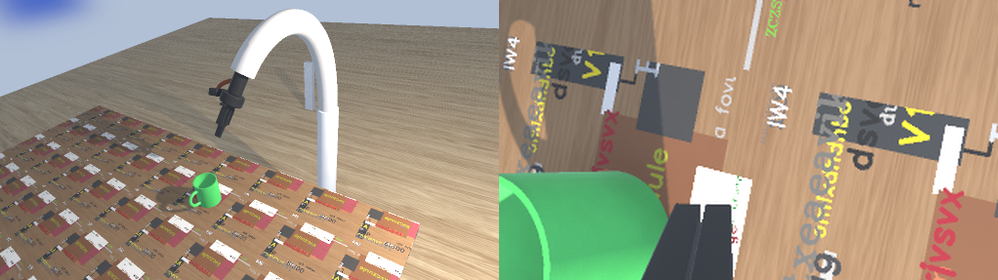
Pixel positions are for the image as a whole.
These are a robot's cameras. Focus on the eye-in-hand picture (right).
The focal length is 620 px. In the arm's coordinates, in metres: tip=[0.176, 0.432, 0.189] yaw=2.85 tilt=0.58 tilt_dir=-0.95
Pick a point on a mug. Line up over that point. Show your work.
Mug: at (505, 257)
Spot straight below the gripper: (887, 204)
Gap right in the picture: about -0.174 m
Gap up in the picture: about -0.032 m
Picture right, in the arm's axes = (cos(yaw), sin(yaw)) = (cos(2.85), sin(2.85)) = (-0.958, 0.287)
Picture up, in the arm's axes = (-sin(yaw), cos(yaw)) = (-0.287, -0.958)
Move = gap right * picture right + gap up * picture up = -0.174 * (-0.958, 0.287) + (-0.032) * (-0.287, -0.958) = (0.176, -0.019) m
Target = tip + move = (0.176, 0.432) + (0.176, -0.019) = (0.352, 0.413) m
Distance to move = sqrt(0.176^2 + (-0.019)^2) = 0.177 m
Already lined up (within 0.02 m)? 0.177 >= 0.02, so no
